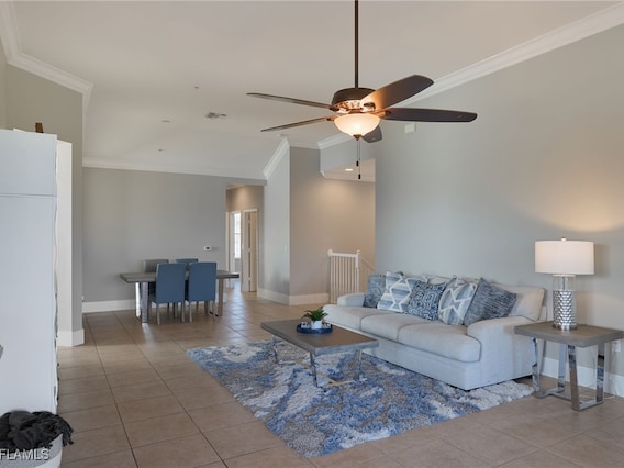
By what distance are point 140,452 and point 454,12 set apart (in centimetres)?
389

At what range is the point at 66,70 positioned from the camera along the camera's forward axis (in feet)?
16.4

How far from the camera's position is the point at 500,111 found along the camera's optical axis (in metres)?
4.57

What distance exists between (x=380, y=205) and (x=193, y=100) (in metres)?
2.92

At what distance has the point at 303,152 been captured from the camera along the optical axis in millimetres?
8477

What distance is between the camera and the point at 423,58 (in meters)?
4.51

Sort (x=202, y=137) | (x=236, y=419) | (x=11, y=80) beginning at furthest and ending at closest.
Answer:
1. (x=202, y=137)
2. (x=11, y=80)
3. (x=236, y=419)

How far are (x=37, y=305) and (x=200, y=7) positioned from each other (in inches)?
98.4

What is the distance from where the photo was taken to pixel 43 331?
2385 mm

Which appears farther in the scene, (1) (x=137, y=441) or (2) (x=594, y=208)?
(2) (x=594, y=208)

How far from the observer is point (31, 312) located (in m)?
2.34

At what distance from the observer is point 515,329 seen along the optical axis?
365cm

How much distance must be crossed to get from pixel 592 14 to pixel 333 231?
585cm

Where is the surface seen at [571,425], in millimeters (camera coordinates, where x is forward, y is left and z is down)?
(3049, -1803, 1330)

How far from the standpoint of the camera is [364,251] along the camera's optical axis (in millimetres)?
9206

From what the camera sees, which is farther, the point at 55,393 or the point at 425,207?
the point at 425,207

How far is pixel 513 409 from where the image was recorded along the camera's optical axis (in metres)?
3.35

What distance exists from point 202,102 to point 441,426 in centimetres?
497

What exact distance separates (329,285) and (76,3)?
6.38m

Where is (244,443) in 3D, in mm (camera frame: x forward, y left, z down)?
(2872, 431, 1338)

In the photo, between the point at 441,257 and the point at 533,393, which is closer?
the point at 533,393

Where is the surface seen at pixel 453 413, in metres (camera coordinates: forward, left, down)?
(3.25, -1.04, 1.32)

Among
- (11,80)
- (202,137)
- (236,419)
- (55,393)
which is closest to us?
(55,393)
